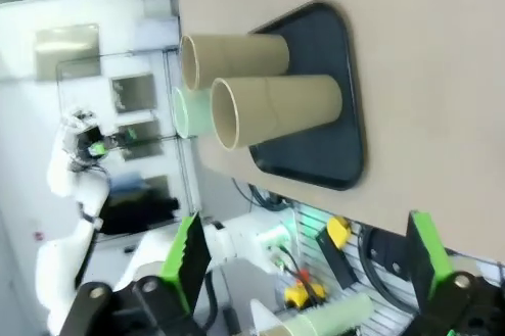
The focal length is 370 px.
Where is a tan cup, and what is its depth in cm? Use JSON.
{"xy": [257, 110], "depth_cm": 41.4}
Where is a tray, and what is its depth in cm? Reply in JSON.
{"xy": [324, 155], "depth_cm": 54.2}
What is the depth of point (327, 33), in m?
0.49
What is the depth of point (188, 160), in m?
4.27
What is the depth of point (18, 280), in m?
3.03
